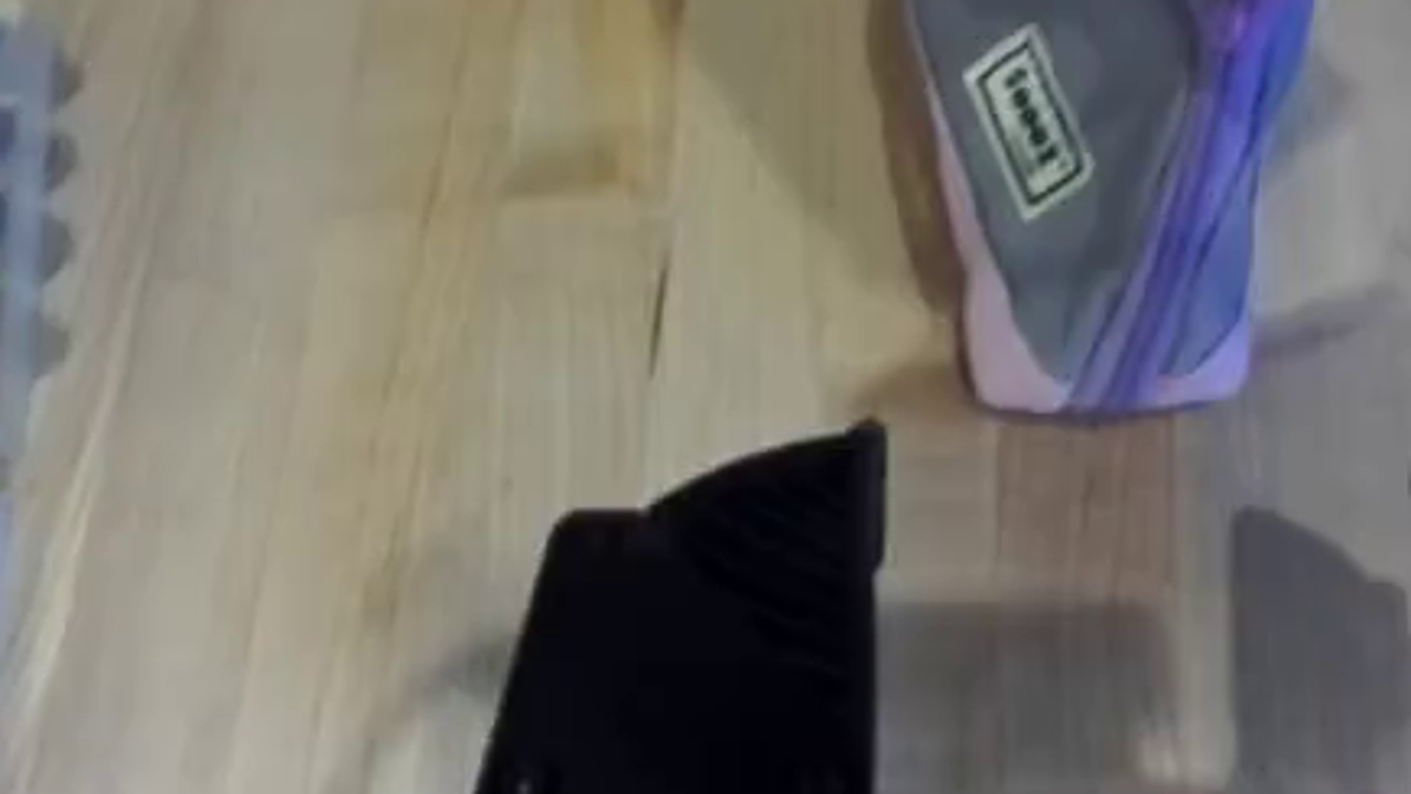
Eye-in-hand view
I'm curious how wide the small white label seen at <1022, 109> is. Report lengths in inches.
0.8 in.
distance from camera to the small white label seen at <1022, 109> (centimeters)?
26.8 cm.
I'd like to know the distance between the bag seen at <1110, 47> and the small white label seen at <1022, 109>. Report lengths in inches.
1.1 in.
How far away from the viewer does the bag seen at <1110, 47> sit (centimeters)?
24.7 cm.
